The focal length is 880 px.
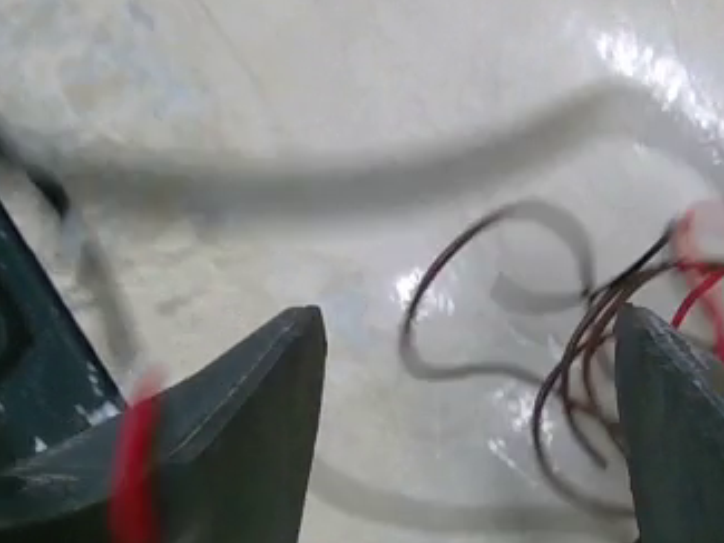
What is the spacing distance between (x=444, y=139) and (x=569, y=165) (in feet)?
0.12

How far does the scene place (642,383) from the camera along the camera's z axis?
11.9 centimetres

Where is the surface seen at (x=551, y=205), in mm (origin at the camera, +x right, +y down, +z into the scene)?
(48, -17, 217)

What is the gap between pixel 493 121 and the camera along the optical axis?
0.753 feet

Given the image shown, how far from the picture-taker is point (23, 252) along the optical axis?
1.005ft

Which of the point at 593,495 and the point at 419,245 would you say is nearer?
the point at 593,495

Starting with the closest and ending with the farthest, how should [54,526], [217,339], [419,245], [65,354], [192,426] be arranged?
[54,526] → [192,426] → [419,245] → [217,339] → [65,354]

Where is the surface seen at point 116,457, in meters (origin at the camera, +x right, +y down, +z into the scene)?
(-0.023, 0.017, 0.087)

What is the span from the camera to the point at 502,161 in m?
0.23

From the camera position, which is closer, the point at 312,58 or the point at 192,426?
the point at 192,426

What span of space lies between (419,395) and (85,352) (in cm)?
11.5

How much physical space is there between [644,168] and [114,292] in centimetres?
16.8

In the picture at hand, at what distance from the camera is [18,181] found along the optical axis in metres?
0.32

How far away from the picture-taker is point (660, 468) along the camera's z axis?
0.355ft

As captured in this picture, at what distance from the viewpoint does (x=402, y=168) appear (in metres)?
0.24

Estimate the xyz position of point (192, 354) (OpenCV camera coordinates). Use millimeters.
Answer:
(-48, 24, 265)

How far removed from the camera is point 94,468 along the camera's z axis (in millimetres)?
84

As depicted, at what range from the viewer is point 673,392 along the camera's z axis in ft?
0.33

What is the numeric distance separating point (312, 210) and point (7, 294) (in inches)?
4.46

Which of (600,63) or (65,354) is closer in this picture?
(600,63)

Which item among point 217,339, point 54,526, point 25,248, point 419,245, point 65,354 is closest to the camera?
point 54,526

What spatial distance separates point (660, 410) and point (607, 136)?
12.0 centimetres

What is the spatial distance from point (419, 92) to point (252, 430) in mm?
156
